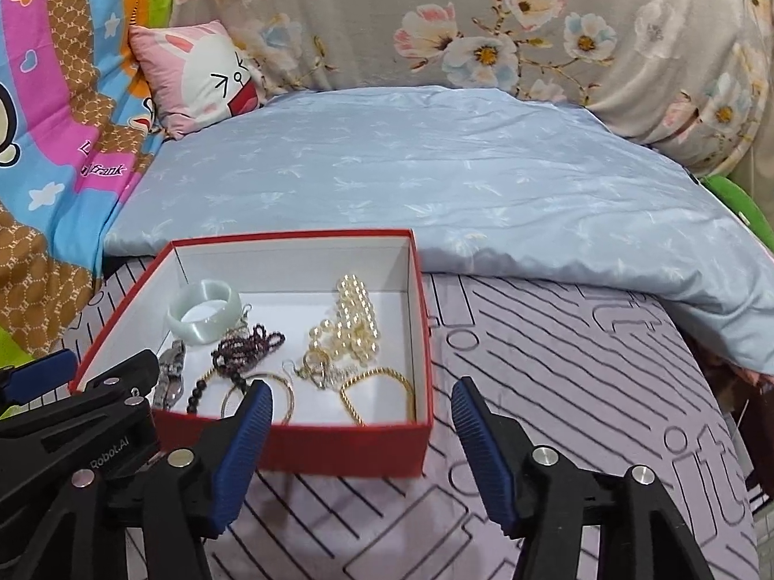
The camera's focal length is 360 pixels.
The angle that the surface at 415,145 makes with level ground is 1 degree.
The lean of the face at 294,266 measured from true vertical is 4 degrees.
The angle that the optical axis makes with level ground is 39 degrees.
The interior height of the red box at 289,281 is 6 centimetres.
